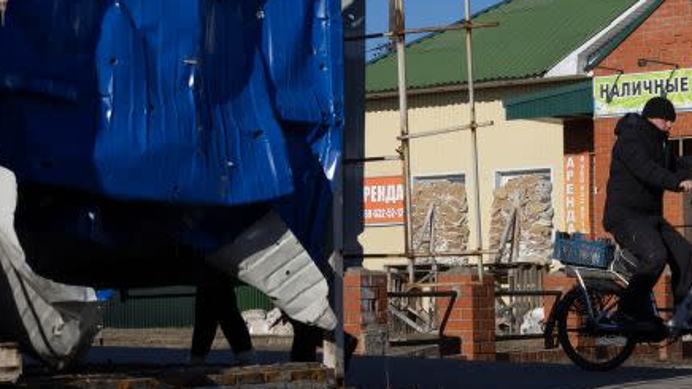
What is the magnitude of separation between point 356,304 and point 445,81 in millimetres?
13587

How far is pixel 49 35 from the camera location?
24.8ft

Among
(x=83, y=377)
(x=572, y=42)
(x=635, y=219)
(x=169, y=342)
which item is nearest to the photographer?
(x=83, y=377)

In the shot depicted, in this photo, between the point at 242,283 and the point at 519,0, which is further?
the point at 519,0

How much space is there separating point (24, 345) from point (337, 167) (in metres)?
2.12

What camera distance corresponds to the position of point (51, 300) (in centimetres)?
731

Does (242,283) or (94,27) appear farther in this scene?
(242,283)

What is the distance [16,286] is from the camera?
23.7 ft

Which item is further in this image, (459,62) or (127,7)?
(459,62)

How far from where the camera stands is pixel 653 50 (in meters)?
22.5

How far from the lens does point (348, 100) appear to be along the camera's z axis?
9.42 m

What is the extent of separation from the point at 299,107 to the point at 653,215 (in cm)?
477

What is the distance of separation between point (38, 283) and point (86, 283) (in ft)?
8.68

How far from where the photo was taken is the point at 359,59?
949 centimetres

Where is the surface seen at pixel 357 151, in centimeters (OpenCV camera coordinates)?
(7, -24, 935)

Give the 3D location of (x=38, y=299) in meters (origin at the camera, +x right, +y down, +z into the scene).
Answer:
(-1.35, 0.46, 7.29)

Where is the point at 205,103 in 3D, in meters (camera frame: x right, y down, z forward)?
(-0.70, -0.45, 8.22)

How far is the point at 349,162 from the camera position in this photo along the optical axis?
367 inches

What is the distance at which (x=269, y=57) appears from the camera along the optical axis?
871 cm

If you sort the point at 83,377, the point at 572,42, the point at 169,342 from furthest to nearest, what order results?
the point at 572,42, the point at 169,342, the point at 83,377

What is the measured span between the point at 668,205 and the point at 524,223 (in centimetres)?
684

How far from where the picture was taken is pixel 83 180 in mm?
7555

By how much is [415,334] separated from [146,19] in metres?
10.7
